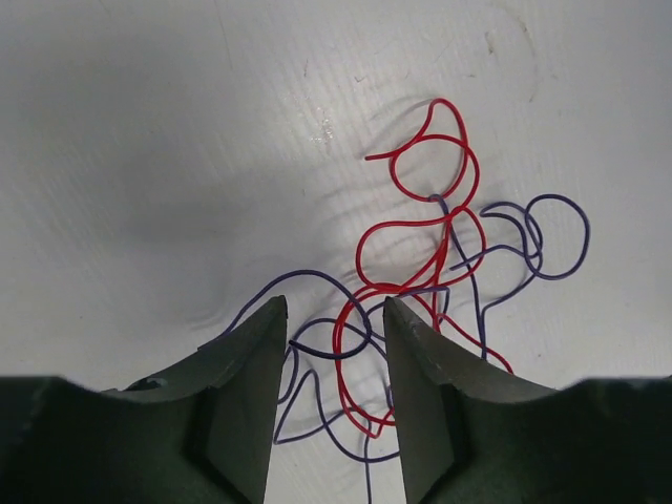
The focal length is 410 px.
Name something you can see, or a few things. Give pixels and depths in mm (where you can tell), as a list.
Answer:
- cables (435, 247)
- tabletop (156, 126): 145 mm

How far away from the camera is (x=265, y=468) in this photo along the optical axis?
0.10 m

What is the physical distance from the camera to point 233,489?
0.07 m

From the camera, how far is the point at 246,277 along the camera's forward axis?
0.17 metres

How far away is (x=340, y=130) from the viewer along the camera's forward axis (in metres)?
0.16

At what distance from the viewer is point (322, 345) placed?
191 millimetres

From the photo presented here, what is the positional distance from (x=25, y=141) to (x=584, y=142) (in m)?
0.23

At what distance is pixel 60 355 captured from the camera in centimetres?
16.3

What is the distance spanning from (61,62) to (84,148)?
2.7 cm

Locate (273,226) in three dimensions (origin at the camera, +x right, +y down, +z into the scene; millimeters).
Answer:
(-26, -13, 167)

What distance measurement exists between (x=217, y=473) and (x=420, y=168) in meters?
0.14

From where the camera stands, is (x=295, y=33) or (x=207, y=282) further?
(x=207, y=282)

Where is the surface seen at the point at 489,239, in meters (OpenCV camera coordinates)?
(0.072, -0.009, 0.195)

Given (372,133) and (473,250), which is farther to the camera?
(473,250)

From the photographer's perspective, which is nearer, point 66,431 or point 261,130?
point 66,431

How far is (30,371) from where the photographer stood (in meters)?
0.16

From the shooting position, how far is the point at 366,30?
0.15 metres

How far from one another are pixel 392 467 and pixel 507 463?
204 mm
